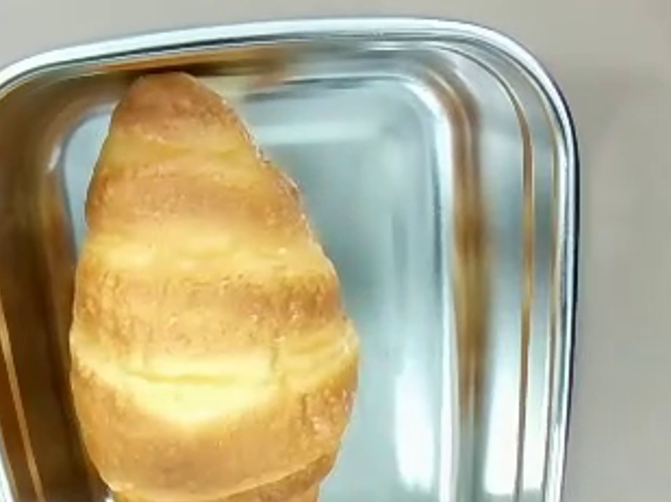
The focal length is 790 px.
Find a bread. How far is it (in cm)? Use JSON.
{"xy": [213, 340], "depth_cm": 16.1}
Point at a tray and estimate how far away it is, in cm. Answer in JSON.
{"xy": [422, 133], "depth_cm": 19.3}
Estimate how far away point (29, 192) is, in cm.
18.1
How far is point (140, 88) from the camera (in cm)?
16.4
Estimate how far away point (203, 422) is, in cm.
16.3
